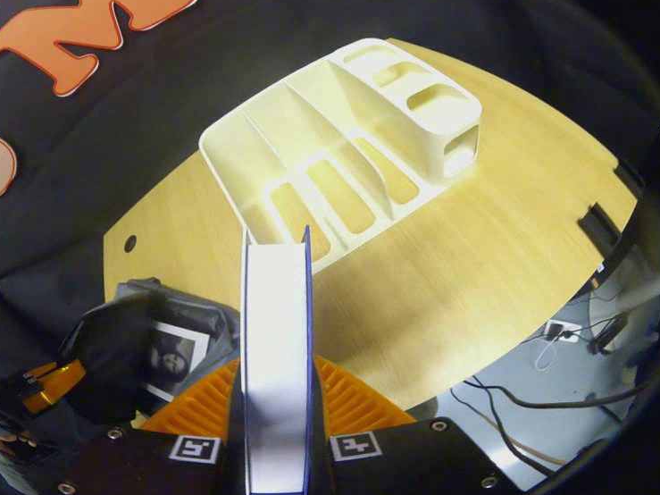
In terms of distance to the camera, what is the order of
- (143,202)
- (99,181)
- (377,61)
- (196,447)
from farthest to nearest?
(143,202)
(99,181)
(377,61)
(196,447)

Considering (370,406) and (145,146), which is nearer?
(370,406)

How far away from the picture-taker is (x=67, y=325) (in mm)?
653

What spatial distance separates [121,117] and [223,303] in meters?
0.512

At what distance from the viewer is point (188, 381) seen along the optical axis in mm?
396

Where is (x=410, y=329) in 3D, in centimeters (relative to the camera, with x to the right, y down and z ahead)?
(11.0, 12.0, 35.7)

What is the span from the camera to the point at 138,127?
495 millimetres

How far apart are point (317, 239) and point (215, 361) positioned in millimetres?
271

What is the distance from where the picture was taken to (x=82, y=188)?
1.707 ft

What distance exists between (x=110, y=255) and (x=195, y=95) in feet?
1.880

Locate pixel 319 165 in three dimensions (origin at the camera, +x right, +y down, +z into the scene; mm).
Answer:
(-15, -166, 499)

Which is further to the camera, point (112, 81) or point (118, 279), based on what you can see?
point (118, 279)

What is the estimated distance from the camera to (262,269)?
0.143 m

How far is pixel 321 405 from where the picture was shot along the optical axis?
3.78 inches

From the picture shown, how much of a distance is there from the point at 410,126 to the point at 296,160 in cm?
23.5

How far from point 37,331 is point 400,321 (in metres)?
1.109

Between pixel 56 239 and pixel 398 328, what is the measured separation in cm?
95.0

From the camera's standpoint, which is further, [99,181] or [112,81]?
[99,181]

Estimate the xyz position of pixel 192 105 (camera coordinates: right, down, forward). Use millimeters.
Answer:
(-299, -377, 534)

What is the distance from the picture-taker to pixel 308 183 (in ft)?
1.621

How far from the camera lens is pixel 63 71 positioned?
0.256 m

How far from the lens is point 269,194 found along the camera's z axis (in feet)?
1.653

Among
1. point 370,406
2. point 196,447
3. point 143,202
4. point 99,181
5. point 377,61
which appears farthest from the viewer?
point 143,202
